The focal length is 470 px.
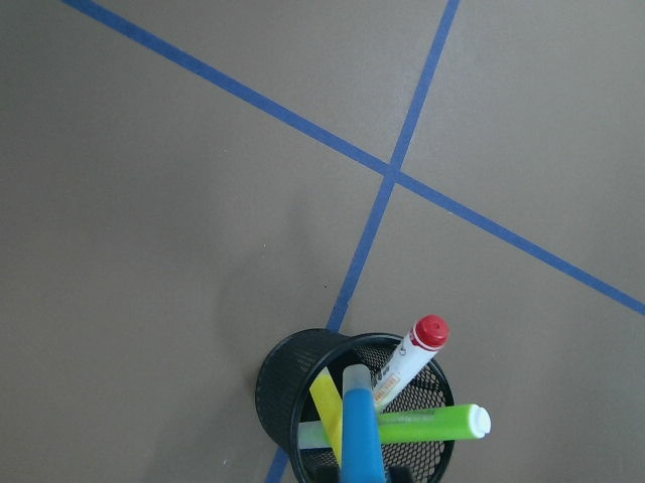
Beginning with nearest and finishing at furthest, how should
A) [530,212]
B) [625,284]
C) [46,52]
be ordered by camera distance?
[46,52] < [530,212] < [625,284]

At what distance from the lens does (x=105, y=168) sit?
0.942ft

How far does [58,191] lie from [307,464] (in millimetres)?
225

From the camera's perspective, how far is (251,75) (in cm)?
32.5

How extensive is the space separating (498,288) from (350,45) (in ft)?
0.73

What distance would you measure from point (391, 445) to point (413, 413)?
45 millimetres

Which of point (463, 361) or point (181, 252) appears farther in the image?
point (463, 361)

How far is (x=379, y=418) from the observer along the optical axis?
0.26m

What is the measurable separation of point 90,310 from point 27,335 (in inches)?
1.36

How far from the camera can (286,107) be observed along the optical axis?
332 millimetres

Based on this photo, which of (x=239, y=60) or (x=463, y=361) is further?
(x=463, y=361)

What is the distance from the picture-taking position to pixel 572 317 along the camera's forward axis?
15.64 inches

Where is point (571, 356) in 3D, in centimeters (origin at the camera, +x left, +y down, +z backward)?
(-21.1, 9.9, -39.3)

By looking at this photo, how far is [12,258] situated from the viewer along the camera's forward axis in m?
0.27

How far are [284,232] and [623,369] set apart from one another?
1.078 ft

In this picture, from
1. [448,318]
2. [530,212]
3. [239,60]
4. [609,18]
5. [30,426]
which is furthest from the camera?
[609,18]

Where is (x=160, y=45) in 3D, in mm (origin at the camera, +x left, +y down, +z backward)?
(107, -128, -306)

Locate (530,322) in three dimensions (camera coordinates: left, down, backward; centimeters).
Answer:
(-17.1, 6.8, -38.2)

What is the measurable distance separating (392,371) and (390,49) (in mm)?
252

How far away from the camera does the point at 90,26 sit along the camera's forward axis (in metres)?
0.29

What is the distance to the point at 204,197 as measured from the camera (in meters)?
0.30

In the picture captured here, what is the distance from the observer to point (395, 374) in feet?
0.78
